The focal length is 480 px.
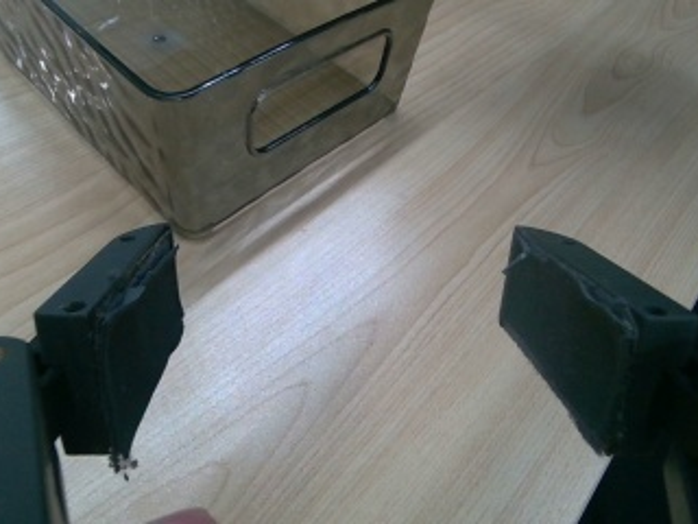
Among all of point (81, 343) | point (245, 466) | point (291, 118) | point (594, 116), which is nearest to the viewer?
point (81, 343)

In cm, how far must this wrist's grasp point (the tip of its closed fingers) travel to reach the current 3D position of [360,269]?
10.5

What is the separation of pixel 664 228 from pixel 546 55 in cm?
15.0

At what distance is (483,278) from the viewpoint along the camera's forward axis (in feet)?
0.73

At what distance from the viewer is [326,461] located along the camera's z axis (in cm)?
16.6

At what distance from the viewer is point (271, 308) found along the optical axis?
0.636ft

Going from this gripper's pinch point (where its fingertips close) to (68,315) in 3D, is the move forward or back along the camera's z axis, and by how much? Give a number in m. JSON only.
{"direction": "back", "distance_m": 0.039}

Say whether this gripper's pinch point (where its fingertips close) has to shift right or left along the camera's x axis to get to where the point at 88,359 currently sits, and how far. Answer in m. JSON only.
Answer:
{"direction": "left", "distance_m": 0.037}

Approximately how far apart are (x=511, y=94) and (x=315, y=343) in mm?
215

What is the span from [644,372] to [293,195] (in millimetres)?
178

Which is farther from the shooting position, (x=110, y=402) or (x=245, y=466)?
(x=245, y=466)

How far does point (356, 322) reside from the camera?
0.20 meters

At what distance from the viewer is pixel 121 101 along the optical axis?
16.0cm

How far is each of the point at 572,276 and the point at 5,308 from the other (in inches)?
7.58

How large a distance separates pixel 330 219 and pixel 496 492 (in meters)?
0.13

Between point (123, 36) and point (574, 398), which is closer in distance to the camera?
point (574, 398)

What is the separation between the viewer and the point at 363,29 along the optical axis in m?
0.20

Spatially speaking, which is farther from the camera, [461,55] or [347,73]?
[461,55]

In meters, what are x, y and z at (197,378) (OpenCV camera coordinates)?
(-0.057, 0.043, 0.172)

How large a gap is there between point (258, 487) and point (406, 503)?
51mm

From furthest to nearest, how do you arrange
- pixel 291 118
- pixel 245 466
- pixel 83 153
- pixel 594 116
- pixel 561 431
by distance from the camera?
pixel 594 116 > pixel 291 118 > pixel 83 153 > pixel 561 431 > pixel 245 466

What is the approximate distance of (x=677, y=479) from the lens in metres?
0.07

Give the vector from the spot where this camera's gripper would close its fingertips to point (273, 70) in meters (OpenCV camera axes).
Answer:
(-0.023, -0.064, 0.061)

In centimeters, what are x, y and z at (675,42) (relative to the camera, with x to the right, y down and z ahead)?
(24.9, -16.8, 38.1)

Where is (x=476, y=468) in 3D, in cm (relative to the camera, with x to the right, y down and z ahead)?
(4.6, 7.5, 17.5)

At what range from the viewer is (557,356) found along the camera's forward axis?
0.09 m

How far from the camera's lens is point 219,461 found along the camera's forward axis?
0.520 feet
